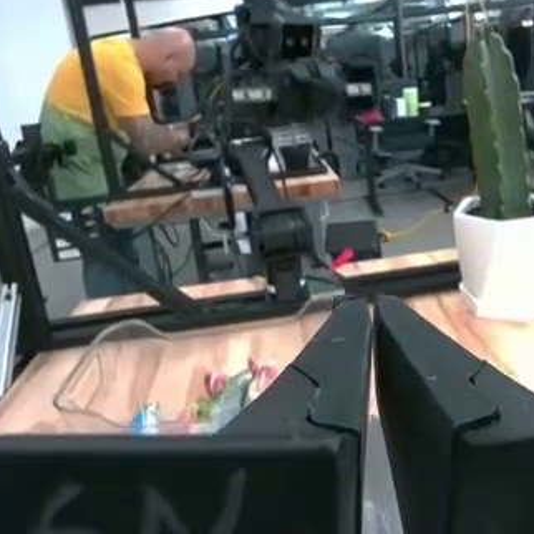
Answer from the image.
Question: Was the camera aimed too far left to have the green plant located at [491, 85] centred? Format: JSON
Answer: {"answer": "yes"}

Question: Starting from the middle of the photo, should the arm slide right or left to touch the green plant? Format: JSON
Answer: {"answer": "right"}

